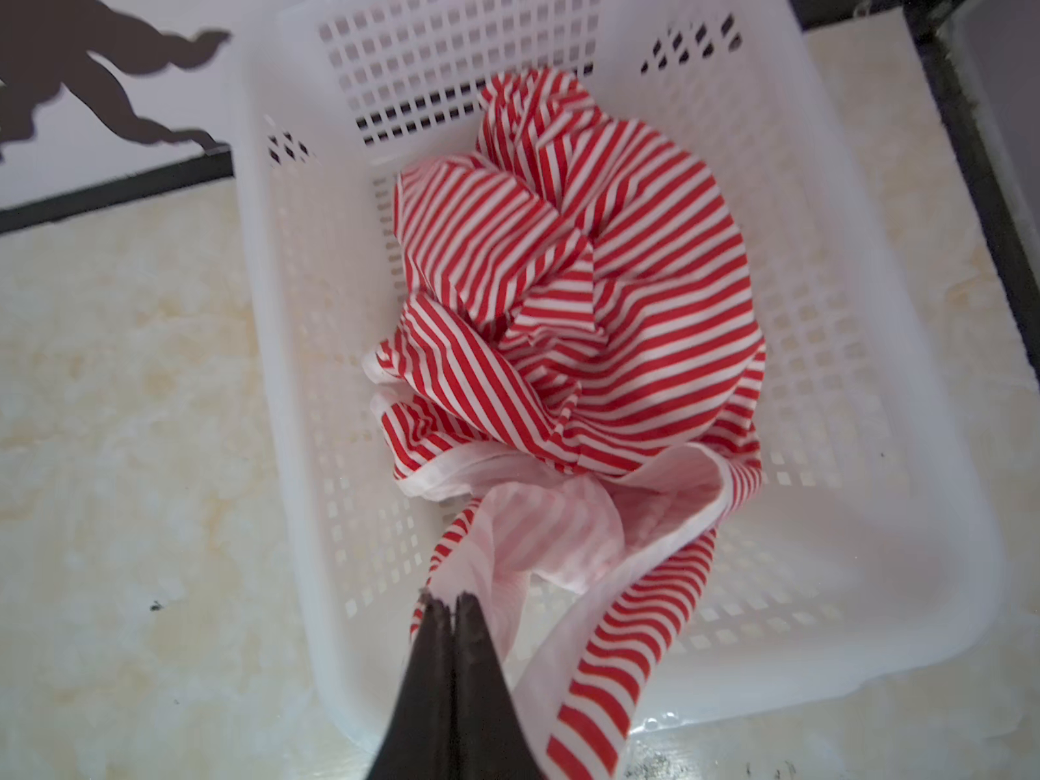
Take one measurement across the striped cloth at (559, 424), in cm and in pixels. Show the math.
Physical size ≈ 19.1 cm
Opposite edges: (394, 459), (760, 383)
Size in pixels = √((760 - 394)² + (459 - 383)²) = 374 px
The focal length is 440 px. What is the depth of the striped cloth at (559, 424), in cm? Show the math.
Distance = focal length × physical size / size in pixels = 440 × 19.1 / 374 = 22.5 cm
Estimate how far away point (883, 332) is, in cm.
17.6
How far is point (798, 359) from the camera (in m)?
0.218
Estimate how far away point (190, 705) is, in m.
0.293
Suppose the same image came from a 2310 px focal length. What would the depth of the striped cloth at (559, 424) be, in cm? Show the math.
Distance = focal length × physical size / size in pixels = 2310 × 19.1 / 374 = 118.0 cm
